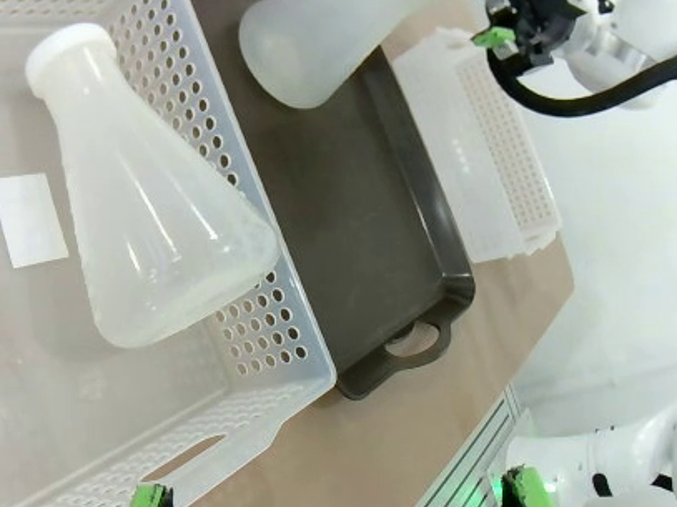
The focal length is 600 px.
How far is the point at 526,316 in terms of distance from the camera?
32.69 inches

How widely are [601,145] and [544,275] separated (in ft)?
2.38

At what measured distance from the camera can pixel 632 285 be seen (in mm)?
1542

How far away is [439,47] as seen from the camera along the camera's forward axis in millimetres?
666

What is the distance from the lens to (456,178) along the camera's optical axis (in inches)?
27.52

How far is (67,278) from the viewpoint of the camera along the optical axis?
306mm

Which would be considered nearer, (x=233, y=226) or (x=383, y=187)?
(x=233, y=226)

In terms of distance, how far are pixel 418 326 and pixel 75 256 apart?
352 mm

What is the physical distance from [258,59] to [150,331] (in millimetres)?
283

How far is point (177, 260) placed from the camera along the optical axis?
27.3 centimetres

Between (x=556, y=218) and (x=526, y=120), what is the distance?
80.8 centimetres

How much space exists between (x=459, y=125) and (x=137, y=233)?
0.49 m

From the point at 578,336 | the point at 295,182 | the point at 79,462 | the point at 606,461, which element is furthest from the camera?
the point at 578,336

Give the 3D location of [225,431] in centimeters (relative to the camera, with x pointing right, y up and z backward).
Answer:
(-5.8, -9.1, -29.8)

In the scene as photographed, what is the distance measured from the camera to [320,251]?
487mm

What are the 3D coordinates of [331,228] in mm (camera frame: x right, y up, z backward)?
(-6, 21, -510)

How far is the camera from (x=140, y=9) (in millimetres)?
349

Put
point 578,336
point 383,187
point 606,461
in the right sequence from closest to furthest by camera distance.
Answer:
point 383,187
point 606,461
point 578,336

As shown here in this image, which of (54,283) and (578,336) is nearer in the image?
(54,283)

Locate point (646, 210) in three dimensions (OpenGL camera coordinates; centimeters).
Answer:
(82.4, 13.2, -147.4)

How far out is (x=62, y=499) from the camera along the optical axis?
0.832 feet

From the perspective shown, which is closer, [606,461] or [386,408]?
[386,408]

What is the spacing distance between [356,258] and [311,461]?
18.7 centimetres
